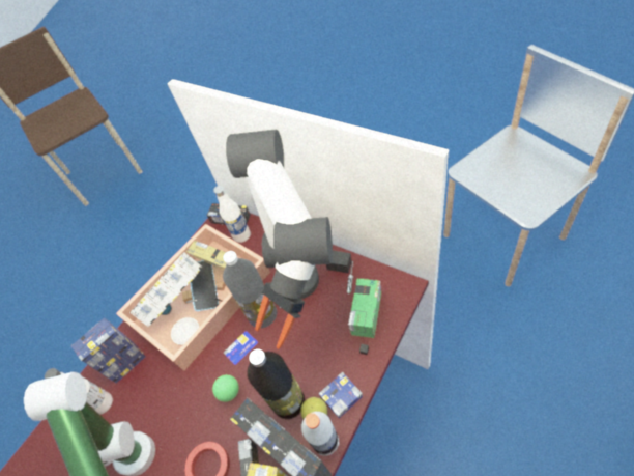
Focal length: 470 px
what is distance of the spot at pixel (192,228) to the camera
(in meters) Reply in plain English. The spot at pixel (192,228) sits 2.66 m from the camera.
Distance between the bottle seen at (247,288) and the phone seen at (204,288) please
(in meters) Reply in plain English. The bottle seen at (247,288) and the phone seen at (204,288) sit about 0.29 m from each other.
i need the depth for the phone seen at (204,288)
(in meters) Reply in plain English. The camera depth at the phone seen at (204,288) is 1.42 m.
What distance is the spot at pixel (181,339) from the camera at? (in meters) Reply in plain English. By my estimate, the spot at pixel (181,339) is 1.37 m from the camera.
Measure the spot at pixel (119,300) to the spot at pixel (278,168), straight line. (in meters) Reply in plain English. The direct distance between the spot at pixel (119,300) and the spot at pixel (278,168) works out to 1.80 m.
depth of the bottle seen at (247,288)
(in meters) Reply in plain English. From the viewpoint of this photo, the bottle seen at (247,288) is 1.18 m away.
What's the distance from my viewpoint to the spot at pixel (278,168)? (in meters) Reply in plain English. By my estimate, the spot at pixel (278,168) is 1.00 m from the camera.
